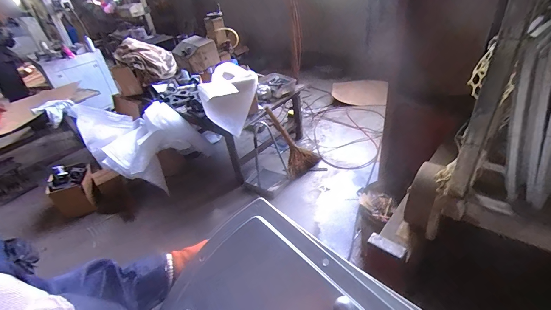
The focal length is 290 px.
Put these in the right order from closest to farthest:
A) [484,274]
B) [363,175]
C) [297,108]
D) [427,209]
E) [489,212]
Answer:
[489,212], [427,209], [484,274], [363,175], [297,108]

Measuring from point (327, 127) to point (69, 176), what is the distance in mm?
2112

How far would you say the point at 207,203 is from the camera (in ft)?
6.633

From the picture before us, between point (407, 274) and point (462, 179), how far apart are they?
925 mm

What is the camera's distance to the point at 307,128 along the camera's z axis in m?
2.545

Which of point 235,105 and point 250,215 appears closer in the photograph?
point 250,215

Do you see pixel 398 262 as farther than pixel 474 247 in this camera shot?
Yes

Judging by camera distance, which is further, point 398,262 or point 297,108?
point 297,108

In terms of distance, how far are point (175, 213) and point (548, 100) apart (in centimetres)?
202.5

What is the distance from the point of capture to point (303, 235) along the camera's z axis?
17.61 inches

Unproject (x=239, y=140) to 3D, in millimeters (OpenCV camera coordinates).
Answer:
(-300, -119, 2408)

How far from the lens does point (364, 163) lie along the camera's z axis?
6.989ft

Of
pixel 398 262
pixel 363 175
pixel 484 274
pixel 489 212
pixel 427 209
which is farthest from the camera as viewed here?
pixel 363 175

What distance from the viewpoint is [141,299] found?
0.438 m

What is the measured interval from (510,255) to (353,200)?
34.30 inches

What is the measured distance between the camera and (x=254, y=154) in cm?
216.0

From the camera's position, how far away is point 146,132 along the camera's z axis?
7.228 ft

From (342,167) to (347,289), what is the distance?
1.801m

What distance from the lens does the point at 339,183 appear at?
201.5 cm

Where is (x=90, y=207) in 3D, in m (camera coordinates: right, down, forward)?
(-1.476, 0.422, 2.298)

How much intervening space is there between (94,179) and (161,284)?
2113 mm

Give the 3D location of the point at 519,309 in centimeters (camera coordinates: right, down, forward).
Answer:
(85.8, 54.2, 101.0)

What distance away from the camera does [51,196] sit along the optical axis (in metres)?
2.245
